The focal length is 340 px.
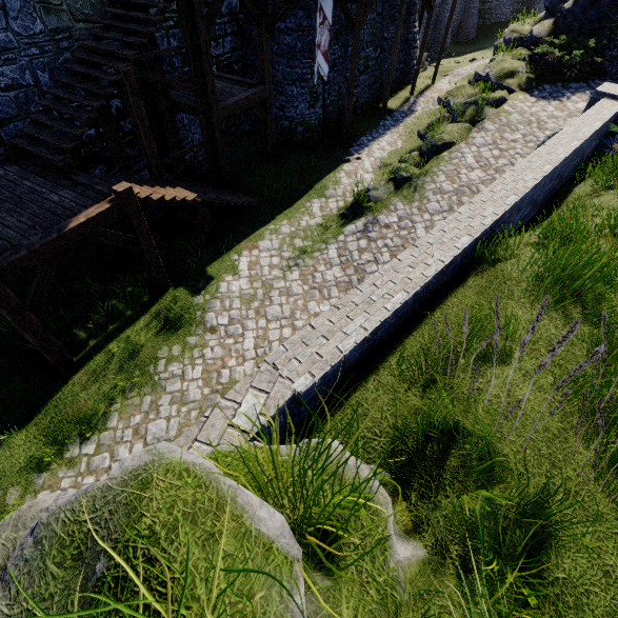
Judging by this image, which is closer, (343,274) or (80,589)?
(80,589)

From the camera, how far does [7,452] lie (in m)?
6.83

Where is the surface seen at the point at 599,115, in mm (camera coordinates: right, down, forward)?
(6629, -4437, 7569)

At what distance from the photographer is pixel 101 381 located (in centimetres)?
785

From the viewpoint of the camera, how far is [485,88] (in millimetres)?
15150

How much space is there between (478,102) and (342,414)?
52.1ft

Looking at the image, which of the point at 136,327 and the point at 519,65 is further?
the point at 519,65

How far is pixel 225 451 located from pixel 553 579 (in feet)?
7.40

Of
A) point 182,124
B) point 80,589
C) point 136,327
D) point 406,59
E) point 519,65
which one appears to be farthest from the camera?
point 406,59

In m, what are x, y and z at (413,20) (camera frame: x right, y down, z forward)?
(6.16, -17.10, 19.42)

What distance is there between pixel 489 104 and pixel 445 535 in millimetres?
16536

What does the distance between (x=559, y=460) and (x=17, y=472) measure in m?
8.87

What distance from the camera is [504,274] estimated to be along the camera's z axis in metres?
4.36

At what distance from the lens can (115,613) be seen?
140 centimetres

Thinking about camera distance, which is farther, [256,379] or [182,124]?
[182,124]

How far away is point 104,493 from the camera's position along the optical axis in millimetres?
1811

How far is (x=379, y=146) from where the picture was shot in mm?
15739

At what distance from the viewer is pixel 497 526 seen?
6.98ft

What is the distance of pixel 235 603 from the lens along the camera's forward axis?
4.72ft

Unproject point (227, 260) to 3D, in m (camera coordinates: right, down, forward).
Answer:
(-2.51, -1.52, 10.36)

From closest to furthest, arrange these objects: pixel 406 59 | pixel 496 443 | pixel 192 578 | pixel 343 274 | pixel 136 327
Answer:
pixel 192 578
pixel 496 443
pixel 136 327
pixel 343 274
pixel 406 59

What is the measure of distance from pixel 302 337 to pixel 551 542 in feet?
7.66

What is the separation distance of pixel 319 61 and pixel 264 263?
799cm
